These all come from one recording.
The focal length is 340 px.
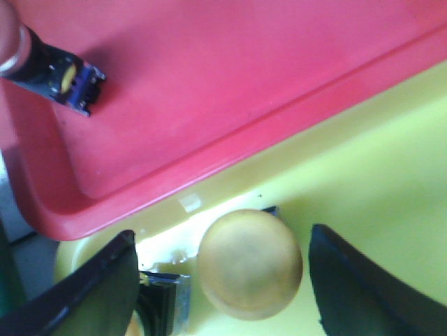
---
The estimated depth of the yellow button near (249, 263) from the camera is 12 centimeters.
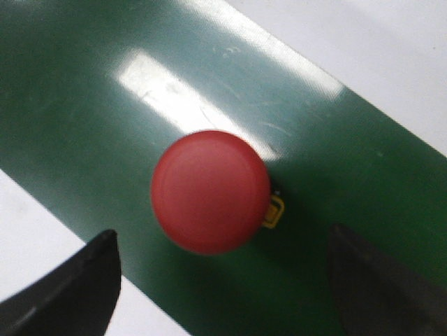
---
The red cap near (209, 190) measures 4 centimeters across.
